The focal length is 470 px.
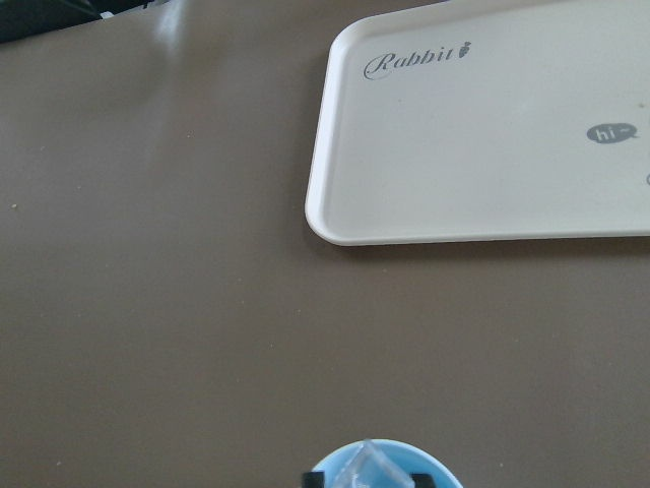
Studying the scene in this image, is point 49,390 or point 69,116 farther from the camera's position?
point 69,116

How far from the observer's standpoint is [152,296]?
36.6 cm

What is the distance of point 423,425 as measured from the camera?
0.264 m

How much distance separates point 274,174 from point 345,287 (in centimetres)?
12.1

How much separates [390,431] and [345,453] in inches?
3.50

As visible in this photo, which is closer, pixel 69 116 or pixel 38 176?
pixel 38 176

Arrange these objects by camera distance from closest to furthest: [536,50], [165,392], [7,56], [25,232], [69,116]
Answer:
[165,392], [536,50], [25,232], [69,116], [7,56]

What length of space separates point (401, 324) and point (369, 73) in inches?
8.69

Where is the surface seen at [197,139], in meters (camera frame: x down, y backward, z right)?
(-0.094, -0.431, -0.118)

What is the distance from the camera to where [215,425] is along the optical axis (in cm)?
30.3

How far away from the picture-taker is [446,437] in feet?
0.845

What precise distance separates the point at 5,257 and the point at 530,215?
18.00 inches

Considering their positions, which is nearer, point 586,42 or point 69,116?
point 586,42

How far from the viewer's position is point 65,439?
333 millimetres

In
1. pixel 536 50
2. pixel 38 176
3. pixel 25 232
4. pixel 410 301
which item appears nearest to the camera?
pixel 410 301

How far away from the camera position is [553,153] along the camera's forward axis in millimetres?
312

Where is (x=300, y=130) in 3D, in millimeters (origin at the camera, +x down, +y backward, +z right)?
(-94, -395, -22)

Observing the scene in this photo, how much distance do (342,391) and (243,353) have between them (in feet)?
0.249

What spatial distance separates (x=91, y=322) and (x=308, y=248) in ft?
0.612

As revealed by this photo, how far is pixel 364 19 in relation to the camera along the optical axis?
41.3 centimetres

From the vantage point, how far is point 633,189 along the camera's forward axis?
28.4cm

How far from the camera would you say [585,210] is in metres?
0.288

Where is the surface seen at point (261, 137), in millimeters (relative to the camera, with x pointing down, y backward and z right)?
(-91, -406, -56)
